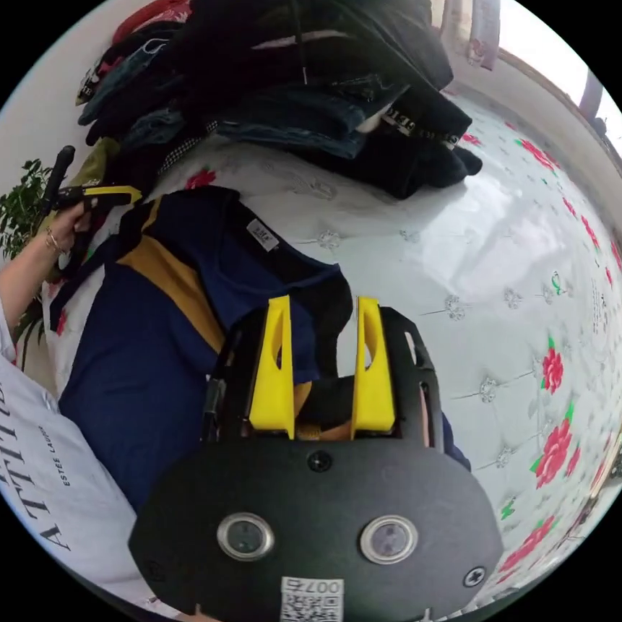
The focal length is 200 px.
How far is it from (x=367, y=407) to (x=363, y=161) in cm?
34.0

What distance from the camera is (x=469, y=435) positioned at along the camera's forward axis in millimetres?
195

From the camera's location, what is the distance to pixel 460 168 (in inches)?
8.91

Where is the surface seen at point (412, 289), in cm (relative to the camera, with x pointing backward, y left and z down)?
(-24.5, -13.4, -2.8)

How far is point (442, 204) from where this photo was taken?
28.2cm

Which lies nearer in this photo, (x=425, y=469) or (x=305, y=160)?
(x=425, y=469)

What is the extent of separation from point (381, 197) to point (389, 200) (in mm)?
14

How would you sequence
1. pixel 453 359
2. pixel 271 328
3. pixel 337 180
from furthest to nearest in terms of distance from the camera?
pixel 337 180
pixel 453 359
pixel 271 328

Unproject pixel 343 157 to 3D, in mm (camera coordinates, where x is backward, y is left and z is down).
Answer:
(-272, -53, -249)

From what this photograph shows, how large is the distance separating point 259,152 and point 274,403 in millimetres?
502

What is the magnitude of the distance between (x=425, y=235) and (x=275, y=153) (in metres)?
0.35

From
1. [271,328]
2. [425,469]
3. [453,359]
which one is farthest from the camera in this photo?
[453,359]

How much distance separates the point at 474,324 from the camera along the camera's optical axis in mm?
231

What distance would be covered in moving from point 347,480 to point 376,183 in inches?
14.11

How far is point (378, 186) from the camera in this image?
0.933 feet

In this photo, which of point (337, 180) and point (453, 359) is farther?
point (337, 180)

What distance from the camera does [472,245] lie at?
0.851ft

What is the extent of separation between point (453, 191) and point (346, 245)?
262 mm

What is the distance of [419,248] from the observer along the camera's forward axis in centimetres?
26.1

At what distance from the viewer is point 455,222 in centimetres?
27.2

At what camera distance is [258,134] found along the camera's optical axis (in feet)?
0.93

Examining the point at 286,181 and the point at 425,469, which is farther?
the point at 286,181

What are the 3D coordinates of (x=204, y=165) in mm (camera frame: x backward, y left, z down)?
(-380, 265, -354)
